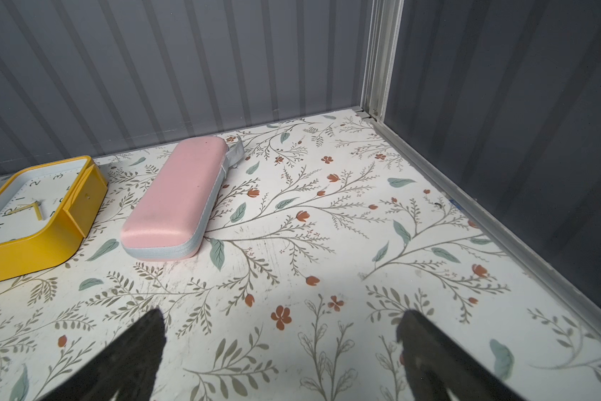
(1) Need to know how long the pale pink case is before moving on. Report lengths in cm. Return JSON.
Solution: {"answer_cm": 17.0}
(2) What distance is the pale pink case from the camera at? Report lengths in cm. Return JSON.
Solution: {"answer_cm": 22.3}
